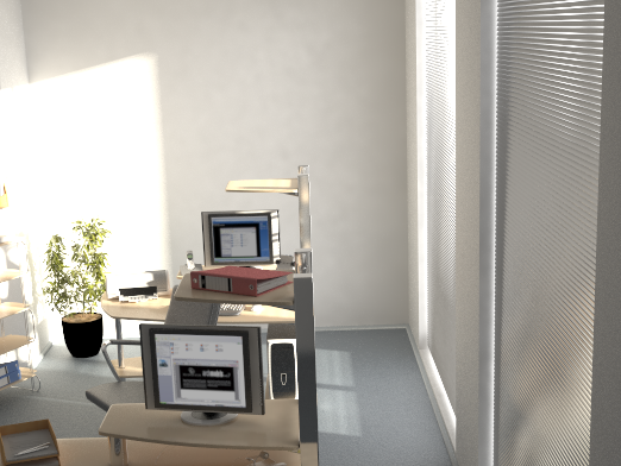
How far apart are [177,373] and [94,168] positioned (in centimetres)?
454

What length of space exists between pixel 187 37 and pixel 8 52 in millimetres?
1389

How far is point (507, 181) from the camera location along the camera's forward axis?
15.3 feet

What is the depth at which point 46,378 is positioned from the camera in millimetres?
7786

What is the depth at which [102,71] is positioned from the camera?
8415 millimetres

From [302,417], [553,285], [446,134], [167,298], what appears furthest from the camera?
[167,298]

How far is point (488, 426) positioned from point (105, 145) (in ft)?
14.8

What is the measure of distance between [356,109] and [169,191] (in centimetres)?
164

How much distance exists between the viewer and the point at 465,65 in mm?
5303

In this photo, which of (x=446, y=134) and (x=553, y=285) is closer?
(x=553, y=285)

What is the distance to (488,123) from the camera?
491cm

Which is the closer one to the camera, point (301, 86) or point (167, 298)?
point (167, 298)

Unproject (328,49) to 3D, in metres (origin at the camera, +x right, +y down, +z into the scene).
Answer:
(0.14, -1.43, 8.39)

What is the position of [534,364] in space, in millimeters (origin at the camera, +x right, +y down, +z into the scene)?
(874, 515, 4163)

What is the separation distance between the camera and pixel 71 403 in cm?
723

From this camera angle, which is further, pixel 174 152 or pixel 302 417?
pixel 174 152

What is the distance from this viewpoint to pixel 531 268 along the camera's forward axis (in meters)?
4.19

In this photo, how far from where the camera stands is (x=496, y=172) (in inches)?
193

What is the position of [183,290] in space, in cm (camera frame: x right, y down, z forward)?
(-51, 23, 419)

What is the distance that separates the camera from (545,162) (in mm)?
3898

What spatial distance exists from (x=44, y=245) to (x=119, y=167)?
0.97 m

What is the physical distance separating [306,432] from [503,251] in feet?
4.33

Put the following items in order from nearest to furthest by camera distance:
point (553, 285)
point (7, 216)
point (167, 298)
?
point (553, 285) < point (167, 298) < point (7, 216)
